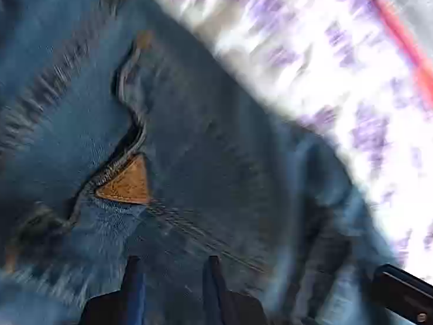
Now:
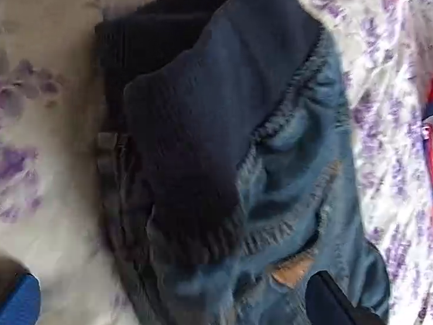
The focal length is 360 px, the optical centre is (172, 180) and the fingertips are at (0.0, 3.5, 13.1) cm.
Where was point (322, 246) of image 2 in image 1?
[170, 144]
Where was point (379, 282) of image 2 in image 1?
[330, 172]
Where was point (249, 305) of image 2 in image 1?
[67, 237]
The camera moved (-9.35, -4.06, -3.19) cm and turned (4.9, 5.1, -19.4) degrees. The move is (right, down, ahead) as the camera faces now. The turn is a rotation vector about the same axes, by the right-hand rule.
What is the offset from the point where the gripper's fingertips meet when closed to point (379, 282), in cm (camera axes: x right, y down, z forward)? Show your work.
Match in image 1: (330, 172)
Lens distortion: too large to triangulate
Depth ≈ 25.1 cm
Right of the camera ≈ 17.0 cm
Down from the camera ≈ 8.3 cm
From the fingertips = (right, down, depth) − fingertips = (17.0, 8.3, 25.1) − (0.0, 3.5, 13.1) = (17.0, 4.8, 12.0) cm
Between the fingers? no
